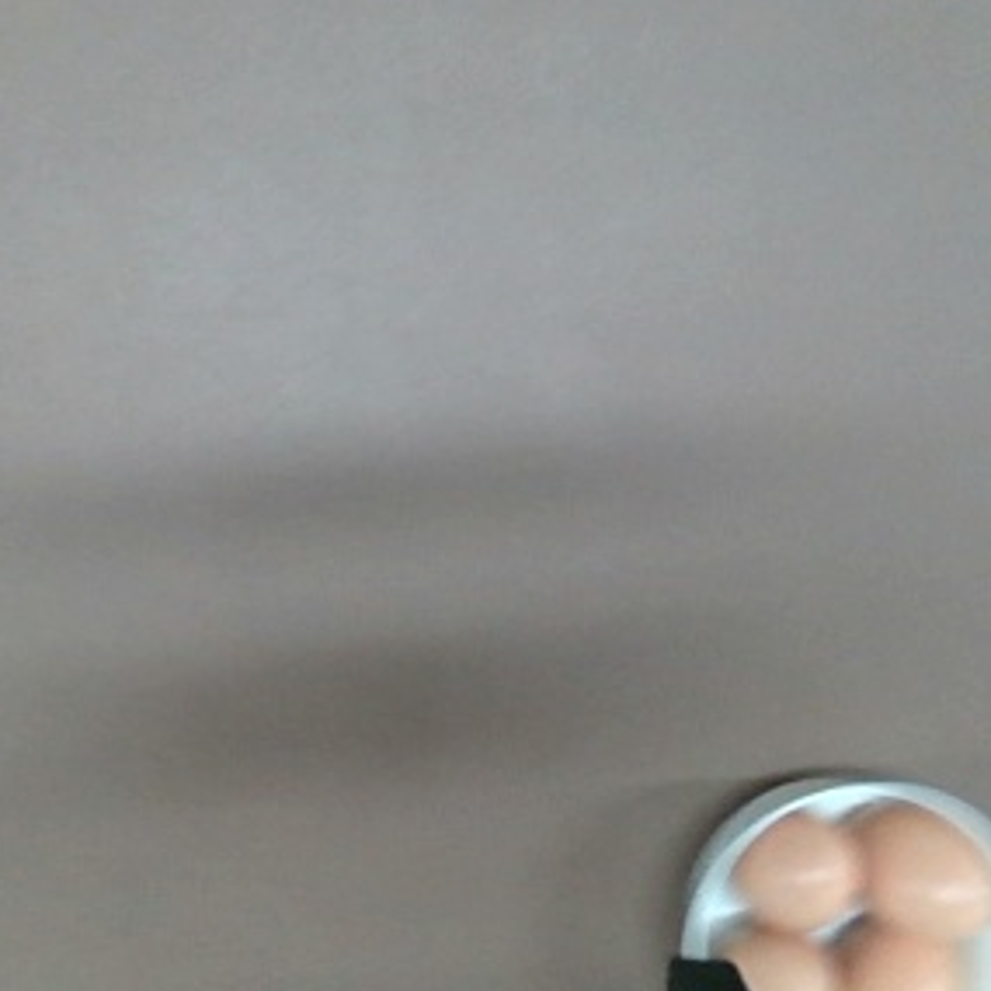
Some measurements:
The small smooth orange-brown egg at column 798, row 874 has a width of 0.04 m.
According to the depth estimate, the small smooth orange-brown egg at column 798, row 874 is 0.46 m from the camera.
